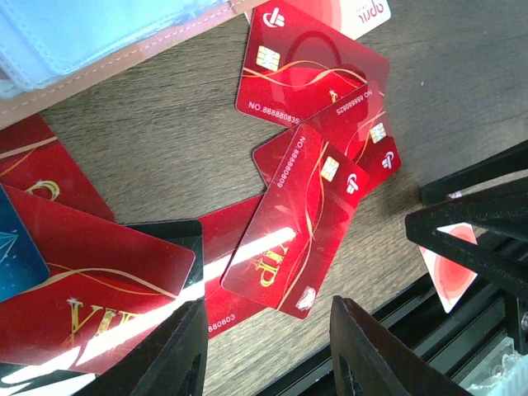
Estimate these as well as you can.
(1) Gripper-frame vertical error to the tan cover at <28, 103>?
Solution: 2.2 in up
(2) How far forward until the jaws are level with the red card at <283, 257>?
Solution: ~2.3 in
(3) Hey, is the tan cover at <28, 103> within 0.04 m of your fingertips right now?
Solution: no
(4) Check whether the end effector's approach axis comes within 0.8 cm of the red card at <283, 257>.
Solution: no
